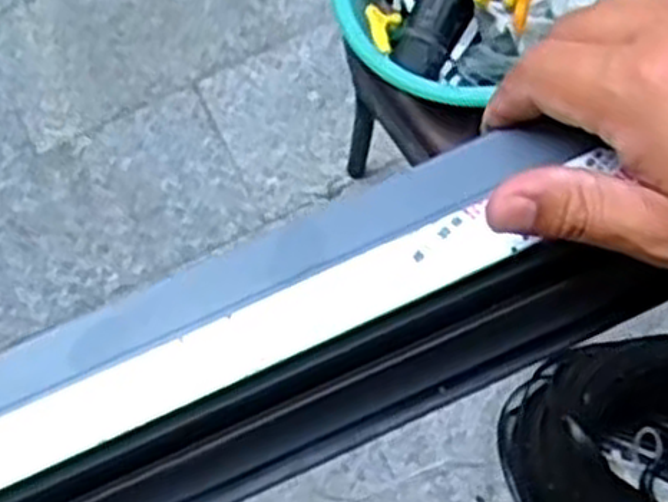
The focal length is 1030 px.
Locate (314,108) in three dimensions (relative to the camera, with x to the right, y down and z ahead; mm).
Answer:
(-29, -240, 1824)

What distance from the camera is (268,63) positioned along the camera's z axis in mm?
1885

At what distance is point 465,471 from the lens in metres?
1.508

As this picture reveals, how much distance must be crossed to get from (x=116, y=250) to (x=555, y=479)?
32.30 inches

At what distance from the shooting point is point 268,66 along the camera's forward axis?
187.8 cm

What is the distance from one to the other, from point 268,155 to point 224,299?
140.6cm

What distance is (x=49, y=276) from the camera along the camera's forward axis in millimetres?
1767

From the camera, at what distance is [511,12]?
3.714ft

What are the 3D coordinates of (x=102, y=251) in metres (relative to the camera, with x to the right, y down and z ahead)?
(-0.376, 0.005, 1.768)

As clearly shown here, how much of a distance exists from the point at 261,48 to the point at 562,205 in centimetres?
159.0

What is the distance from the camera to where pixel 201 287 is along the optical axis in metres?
0.405

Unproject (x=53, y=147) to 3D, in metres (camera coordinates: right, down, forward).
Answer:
(-0.475, -0.172, 1.878)

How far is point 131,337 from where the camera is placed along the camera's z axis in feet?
1.328

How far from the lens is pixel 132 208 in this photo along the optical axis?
1795mm

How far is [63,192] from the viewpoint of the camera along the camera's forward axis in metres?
1.826
